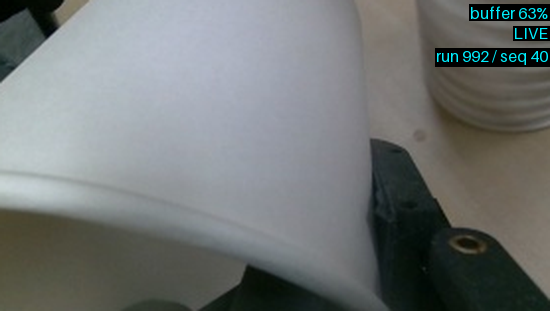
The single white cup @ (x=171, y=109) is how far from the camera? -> About 6.9 centimeters.
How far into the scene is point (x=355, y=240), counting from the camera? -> About 7.7 centimeters.
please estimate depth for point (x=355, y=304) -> About 7.0 centimeters.
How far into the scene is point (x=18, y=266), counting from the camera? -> About 12.3 centimeters.
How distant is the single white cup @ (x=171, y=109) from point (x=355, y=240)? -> About 3.9 centimeters.
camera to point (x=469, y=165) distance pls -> About 19.6 centimeters.
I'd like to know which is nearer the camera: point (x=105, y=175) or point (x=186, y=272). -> Point (x=105, y=175).
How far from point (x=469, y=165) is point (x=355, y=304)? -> About 15.0 centimeters.
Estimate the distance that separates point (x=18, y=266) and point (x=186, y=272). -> About 5.9 centimeters.
